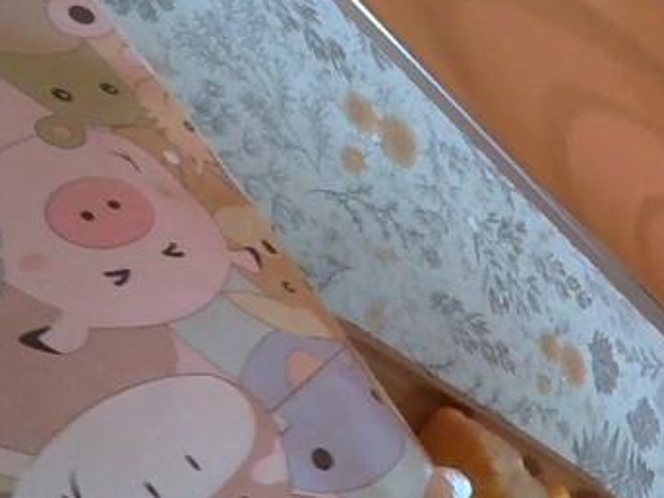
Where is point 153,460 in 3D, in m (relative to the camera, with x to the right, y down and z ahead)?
(-0.044, 0.052, 0.190)

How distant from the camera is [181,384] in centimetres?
20.6

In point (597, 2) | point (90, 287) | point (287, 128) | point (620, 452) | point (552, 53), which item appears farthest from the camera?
point (620, 452)

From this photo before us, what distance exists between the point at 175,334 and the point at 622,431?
1.899 ft

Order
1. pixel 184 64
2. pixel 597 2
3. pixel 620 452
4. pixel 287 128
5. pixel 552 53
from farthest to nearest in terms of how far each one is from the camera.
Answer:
pixel 620 452, pixel 552 53, pixel 597 2, pixel 287 128, pixel 184 64

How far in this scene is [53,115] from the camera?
25.2 centimetres

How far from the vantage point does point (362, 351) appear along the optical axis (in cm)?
45.9

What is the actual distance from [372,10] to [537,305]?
27.2cm

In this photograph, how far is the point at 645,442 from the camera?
0.703 m

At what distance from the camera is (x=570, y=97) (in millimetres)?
622

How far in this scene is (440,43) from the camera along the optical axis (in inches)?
23.87

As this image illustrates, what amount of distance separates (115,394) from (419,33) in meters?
0.471

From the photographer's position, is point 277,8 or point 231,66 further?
point 277,8

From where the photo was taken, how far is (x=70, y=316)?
20.7 centimetres

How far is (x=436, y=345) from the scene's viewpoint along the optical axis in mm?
522

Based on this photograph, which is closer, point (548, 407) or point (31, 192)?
point (31, 192)

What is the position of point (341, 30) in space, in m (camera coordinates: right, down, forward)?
(0.008, -0.150, 0.535)

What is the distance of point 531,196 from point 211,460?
530 millimetres

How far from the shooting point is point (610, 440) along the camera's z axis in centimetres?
65.6

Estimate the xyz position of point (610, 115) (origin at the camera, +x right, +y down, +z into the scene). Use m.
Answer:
(0.237, -0.114, 0.628)

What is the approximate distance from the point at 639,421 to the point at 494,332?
0.802 feet

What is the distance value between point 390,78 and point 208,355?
1.271 ft

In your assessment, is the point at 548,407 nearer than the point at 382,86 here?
No
